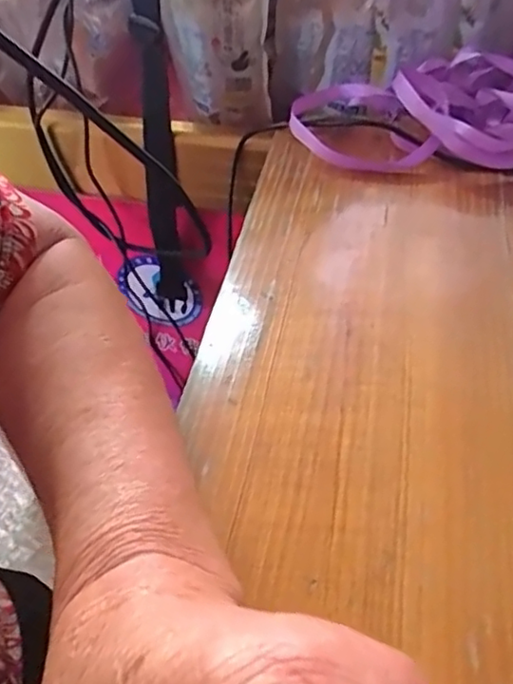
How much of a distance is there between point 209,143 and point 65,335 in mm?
293

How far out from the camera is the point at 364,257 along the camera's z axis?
32.7 cm

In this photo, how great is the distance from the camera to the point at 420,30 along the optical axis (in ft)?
1.44

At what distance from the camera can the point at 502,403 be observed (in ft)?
0.82

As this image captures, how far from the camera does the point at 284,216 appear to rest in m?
0.36

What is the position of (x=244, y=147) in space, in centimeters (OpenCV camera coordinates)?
(-0.9, -14.7, 47.5)

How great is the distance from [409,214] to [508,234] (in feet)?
0.18

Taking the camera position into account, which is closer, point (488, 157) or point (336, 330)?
point (336, 330)

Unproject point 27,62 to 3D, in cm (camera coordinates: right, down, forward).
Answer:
(-8.6, -10.5, 23.7)

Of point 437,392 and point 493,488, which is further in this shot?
point 437,392

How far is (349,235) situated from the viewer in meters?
0.34

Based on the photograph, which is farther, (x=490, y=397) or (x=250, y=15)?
(x=250, y=15)

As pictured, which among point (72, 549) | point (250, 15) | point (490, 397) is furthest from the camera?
point (250, 15)

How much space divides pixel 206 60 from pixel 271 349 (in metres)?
0.30

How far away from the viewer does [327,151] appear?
15.43 inches

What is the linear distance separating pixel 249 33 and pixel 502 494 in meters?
0.38

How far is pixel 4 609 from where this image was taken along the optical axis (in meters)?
0.39

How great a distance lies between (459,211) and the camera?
13.79 inches

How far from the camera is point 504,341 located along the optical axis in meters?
0.27

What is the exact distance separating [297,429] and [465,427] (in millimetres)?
66

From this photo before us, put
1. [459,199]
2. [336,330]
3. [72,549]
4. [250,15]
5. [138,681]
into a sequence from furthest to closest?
[250,15], [459,199], [336,330], [72,549], [138,681]

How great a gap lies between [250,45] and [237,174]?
0.303 ft

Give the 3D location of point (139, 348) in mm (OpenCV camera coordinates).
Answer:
(-47, 3, 251)
